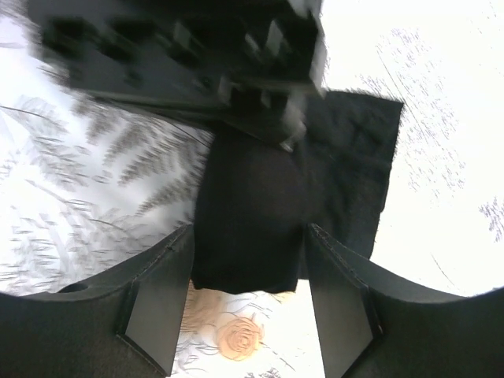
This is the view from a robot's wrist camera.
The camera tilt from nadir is 16°.
